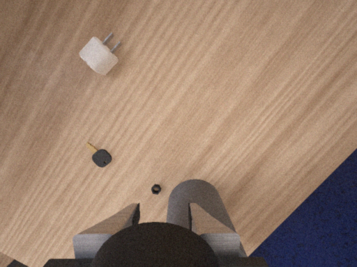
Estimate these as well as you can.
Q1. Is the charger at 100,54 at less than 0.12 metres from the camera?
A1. No

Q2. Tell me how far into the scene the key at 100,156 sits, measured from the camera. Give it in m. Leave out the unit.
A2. 0.213

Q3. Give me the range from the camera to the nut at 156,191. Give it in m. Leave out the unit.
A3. 0.225

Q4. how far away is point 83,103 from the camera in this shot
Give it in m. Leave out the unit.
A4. 0.203

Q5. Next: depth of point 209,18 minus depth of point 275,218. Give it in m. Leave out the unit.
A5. -0.054

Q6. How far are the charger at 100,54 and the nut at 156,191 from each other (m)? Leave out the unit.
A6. 0.195

